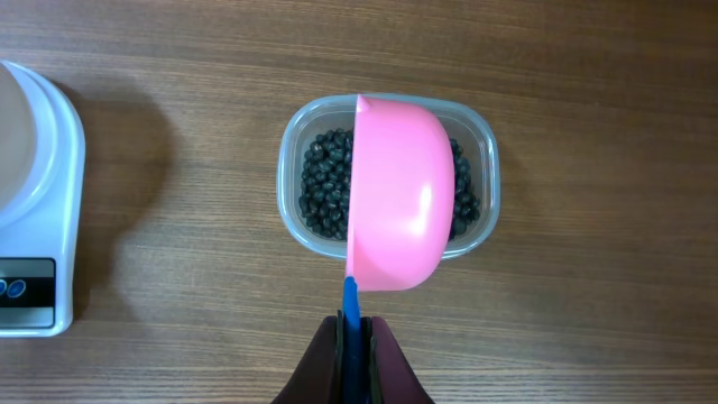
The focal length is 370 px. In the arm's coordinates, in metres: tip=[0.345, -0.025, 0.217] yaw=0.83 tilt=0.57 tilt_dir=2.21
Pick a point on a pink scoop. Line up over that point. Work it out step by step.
Pink scoop: pixel (402, 166)
Going straight down, the gripper lands at: (325, 274)
Error right in the image: about 0.013 m
Error up in the image: about 0.046 m
Image right, in the arm's axes = (cos(yaw), sin(yaw)) = (cos(0.83), sin(0.83)) = (0.675, 0.738)
Image up, in the arm's axes = (-sin(yaw), cos(yaw)) = (-0.738, 0.675)
Move = error right * image right + error up * image up = 0.013 * (0.675, 0.738) + 0.046 * (-0.738, 0.675) = (-0.025, 0.041) m
Target = tip + move = (0.345, -0.025) + (-0.025, 0.041) = (0.320, 0.016) m
Length of the move = sqrt((-0.025)^2 + 0.041^2) = 0.048 m
Lined up before the move (within 0.02 m)? 0.048 >= 0.02, so no
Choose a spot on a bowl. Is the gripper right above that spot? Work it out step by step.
Bowl: pixel (325, 113)
Going straight down, the gripper lands at: (325, 274)
Error right in the image: about -0.004 m
Error up in the image: about 0.122 m
Image right, in the arm's axes = (cos(yaw), sin(yaw)) = (cos(0.83), sin(0.83)) = (0.675, 0.738)
Image up, in the arm's axes = (-sin(yaw), cos(yaw)) = (-0.738, 0.675)
Move = error right * image right + error up * image up = -0.004 * (0.675, 0.738) + 0.122 * (-0.738, 0.675) = (-0.093, 0.079) m
Target = tip + move = (0.345, -0.025) + (-0.093, 0.079) = (0.252, 0.054) m
Length of the move = sqrt((-0.093)^2 + 0.079^2) = 0.122 m
Lined up (within 0.02 m)? 0.122 >= 0.02, so no
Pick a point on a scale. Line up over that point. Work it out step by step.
Scale: pixel (40, 203)
Going straight down, the gripper lands at: (325, 274)
Error right in the image: about -0.225 m
Error up in the image: about 0.057 m
Image right, in the arm's axes = (cos(yaw), sin(yaw)) = (cos(0.83), sin(0.83)) = (0.675, 0.738)
Image up, in the arm's axes = (-sin(yaw), cos(yaw)) = (-0.738, 0.675)
Move = error right * image right + error up * image up = -0.225 * (0.675, 0.738) + 0.057 * (-0.738, 0.675) = (-0.194, -0.128) m
Target = tip + move = (0.345, -0.025) + (-0.194, -0.128) = (0.151, -0.153) m
Length of the move = sqrt((-0.194)^2 + (-0.128)^2) = 0.232 m
Lined up before the move (within 0.02 m)? 0.232 >= 0.02, so no
